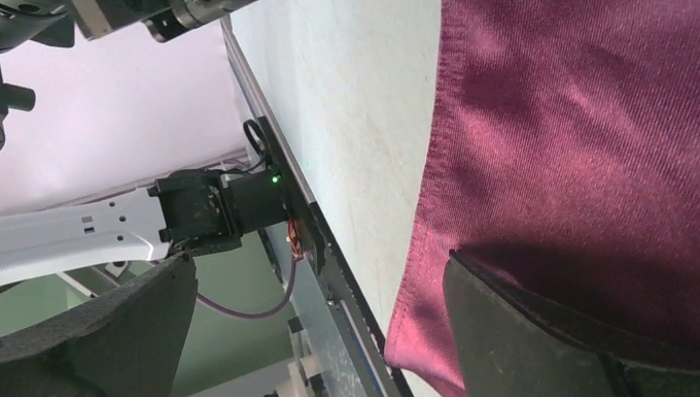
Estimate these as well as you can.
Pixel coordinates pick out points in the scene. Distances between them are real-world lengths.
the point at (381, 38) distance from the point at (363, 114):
5.2 centimeters
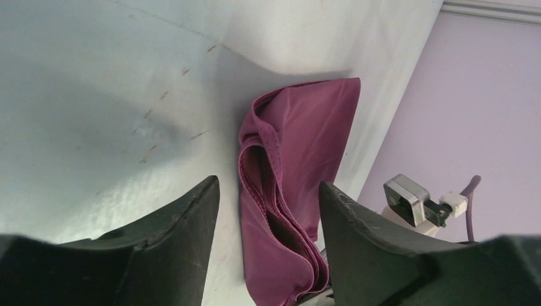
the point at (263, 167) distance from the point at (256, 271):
12.4 centimeters
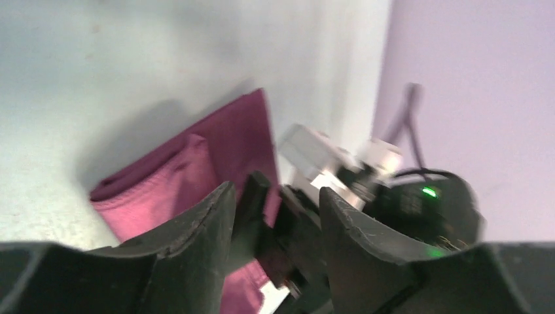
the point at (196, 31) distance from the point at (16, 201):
14.3 centimeters
